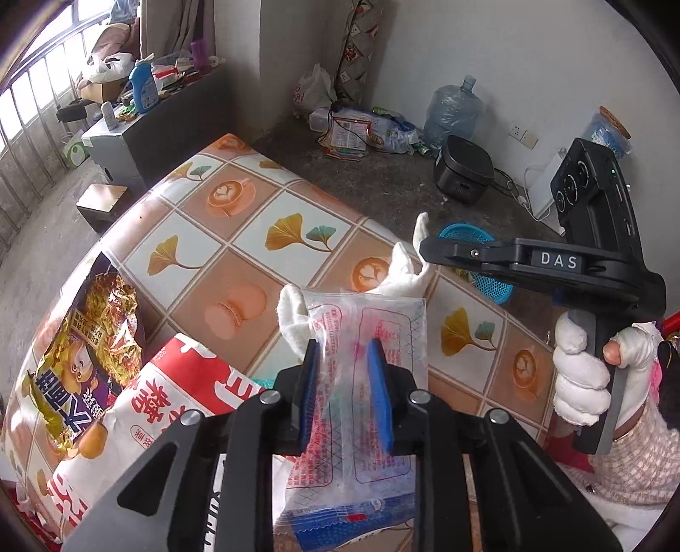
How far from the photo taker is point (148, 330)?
19.9 cm

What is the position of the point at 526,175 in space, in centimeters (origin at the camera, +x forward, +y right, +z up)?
(116.2, 111.2, 65.8)

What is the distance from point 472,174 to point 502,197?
0.421 metres

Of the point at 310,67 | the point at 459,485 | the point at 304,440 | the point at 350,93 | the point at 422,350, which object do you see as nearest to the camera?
the point at 459,485

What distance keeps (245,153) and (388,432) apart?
377 millimetres

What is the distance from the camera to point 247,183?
11.27 inches

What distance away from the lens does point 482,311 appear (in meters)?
0.250

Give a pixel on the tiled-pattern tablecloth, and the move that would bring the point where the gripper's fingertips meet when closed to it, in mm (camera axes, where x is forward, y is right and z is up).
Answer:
(238,255), offset (114, -101, 65)

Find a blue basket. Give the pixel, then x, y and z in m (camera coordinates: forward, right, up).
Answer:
[494,288], at (0.663, 0.444, -0.010)

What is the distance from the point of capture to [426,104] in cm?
114.1

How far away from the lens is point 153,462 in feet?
0.146

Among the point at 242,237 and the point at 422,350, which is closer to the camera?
the point at 422,350

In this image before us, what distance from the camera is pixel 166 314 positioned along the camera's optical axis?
20.9cm

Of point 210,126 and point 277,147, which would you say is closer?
point 210,126

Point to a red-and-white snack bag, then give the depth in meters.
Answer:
[140, 421], 0.100 meters

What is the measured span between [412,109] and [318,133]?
592 millimetres

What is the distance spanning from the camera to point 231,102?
907mm

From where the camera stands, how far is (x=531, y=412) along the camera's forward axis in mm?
203

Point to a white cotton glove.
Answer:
(293, 312)

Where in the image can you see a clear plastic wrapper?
(348, 368)

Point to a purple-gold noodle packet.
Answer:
(81, 340)

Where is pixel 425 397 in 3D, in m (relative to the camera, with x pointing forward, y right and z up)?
(0.077, 0.028, -0.036)

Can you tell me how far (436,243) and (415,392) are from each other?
0.392 feet
